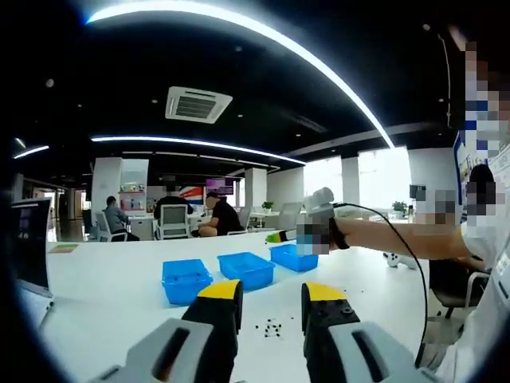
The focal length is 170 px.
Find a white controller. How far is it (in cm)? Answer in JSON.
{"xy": [394, 258], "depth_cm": 46.7}
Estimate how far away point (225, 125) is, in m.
3.152
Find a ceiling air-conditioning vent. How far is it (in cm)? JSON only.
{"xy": [188, 104], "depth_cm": 193.1}
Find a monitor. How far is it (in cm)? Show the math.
Pixel: (221, 187)
Edges: (206, 186), (233, 186)
Size in the image = 233 - 206 = 27 px
Physical size: about 56.1 cm
Distance = focal length * physical size / size in the image = 170 * 56.1 / 27 = 353.2 cm
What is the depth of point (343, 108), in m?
2.519
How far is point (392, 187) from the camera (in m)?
3.655
